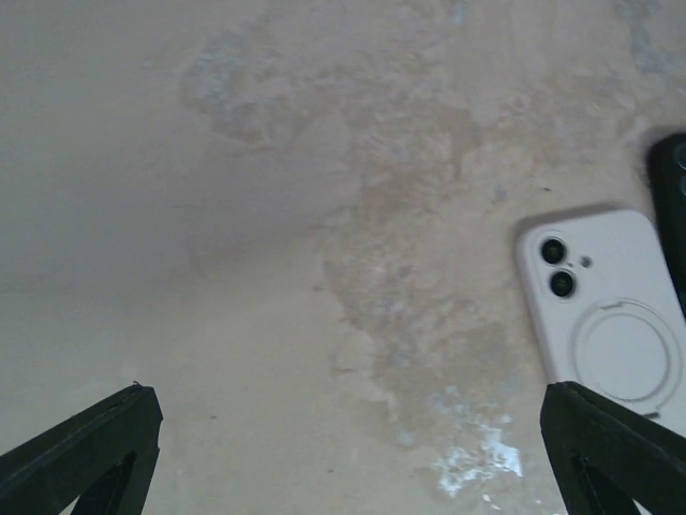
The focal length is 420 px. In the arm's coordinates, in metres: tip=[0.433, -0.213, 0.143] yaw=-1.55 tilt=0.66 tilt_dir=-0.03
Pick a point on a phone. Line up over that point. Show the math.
Phone: pixel (601, 297)
Going straight down, the gripper lands at: (343, 374)
Error right in the image ≈ 0.137 m
Error up in the image ≈ 0.037 m
Image right, in the arm's axes = (cos(yaw), sin(yaw)) = (cos(-1.55), sin(-1.55)) = (0.021, -1.000)
Image up, in the arm's axes = (-sin(yaw), cos(yaw)) = (1.000, 0.021)
Move = error right * image right + error up * image up = 0.137 * (0.021, -1.000) + 0.037 * (1.000, 0.021) = (0.040, -0.136) m
New position = tip + move = (0.433, -0.213) + (0.040, -0.136) = (0.473, -0.349) m
Length of the move = sqrt(0.040^2 + (-0.136)^2) = 0.142 m
Lined up to begin with (within 0.02 m)? 0.142 >= 0.02, so no
